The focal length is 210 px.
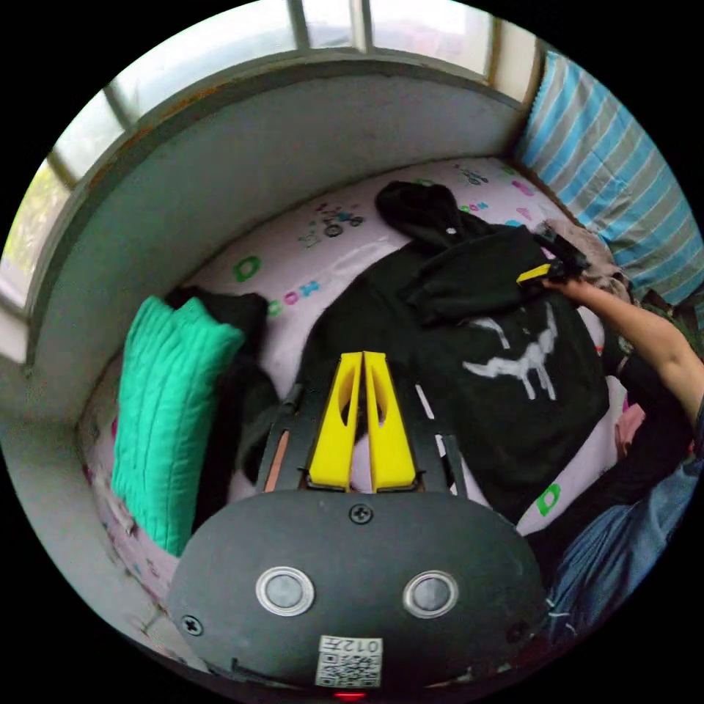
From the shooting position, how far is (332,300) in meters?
0.478

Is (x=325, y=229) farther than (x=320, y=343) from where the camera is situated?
Yes

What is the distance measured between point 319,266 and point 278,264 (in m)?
0.122

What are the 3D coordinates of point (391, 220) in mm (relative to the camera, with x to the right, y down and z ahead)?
(96, -375, 491)

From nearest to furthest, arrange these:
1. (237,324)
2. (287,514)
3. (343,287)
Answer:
(287,514) < (237,324) < (343,287)

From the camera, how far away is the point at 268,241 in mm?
542

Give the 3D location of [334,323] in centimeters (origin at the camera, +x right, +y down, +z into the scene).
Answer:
(-4.9, -7.2, 44.4)

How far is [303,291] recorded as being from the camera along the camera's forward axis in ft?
1.605

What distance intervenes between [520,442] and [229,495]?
694 millimetres

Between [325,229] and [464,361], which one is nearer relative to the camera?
[464,361]

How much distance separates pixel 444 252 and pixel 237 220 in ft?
2.041

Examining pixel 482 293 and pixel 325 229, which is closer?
pixel 482 293

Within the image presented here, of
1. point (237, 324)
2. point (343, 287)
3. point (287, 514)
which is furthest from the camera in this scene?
point (343, 287)

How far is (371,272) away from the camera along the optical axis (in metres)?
0.459

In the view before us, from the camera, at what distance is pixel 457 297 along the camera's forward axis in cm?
43.7

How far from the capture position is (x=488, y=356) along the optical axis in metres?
0.414

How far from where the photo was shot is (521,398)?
1.261 ft

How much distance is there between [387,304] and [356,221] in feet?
1.038

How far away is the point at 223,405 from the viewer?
0.337 m

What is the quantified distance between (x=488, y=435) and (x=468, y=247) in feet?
1.541

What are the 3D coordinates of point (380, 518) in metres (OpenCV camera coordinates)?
(0.007, 0.044, 0.046)

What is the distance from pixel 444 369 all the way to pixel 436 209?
50.1cm

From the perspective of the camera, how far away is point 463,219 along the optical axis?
0.484m
